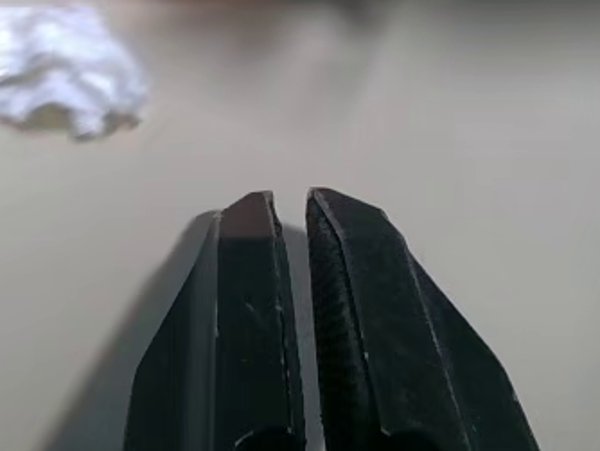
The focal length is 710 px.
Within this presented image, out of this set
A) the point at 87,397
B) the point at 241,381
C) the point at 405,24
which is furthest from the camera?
the point at 405,24

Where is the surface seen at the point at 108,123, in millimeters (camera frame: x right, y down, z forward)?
(-74, -40, 268)

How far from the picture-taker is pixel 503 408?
0.07m

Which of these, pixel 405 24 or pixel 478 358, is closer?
pixel 478 358

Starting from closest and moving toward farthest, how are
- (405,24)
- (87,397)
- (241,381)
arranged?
(241,381) → (87,397) → (405,24)

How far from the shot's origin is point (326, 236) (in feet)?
0.27

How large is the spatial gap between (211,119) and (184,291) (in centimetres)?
20.2

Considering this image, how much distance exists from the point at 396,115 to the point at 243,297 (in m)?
0.20

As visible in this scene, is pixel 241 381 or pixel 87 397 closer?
pixel 241 381

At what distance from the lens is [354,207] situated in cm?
8.5

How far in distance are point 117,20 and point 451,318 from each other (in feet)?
0.91

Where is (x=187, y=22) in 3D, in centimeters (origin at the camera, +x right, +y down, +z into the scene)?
(-5.0, -9.1, 30.8)

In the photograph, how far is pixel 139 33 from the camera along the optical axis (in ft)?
1.00

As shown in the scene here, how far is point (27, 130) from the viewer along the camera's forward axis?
0.880ft

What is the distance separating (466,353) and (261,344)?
0.02 meters

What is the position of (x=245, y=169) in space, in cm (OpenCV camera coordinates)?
(-2.0, -2.0, 25.1)

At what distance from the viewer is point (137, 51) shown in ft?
0.97

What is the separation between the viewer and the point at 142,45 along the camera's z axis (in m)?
0.30

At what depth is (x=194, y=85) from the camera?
28.1 centimetres

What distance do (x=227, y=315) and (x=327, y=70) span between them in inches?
8.95

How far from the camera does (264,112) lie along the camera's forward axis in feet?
0.88
